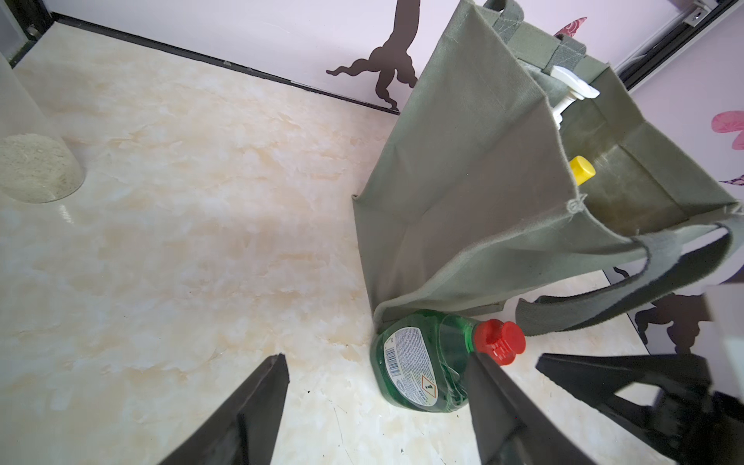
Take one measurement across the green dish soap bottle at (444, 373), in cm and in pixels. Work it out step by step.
True span ≈ 9.3 cm
Edges: (439, 411), (453, 314)
Span in pixels = √((453 − 439)² + (411 − 314)²) = 98 px
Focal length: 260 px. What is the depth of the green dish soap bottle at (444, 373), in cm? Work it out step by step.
Depth = focal length × true span / span in pixels = 260 × 9.3 / 98 = 24.7 cm
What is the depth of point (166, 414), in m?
0.243
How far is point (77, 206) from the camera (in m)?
0.292
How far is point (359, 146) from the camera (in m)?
0.520
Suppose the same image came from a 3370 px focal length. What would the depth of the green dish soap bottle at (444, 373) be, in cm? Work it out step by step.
Depth = focal length × true span / span in pixels = 3370 × 9.3 / 98 = 319.8 cm
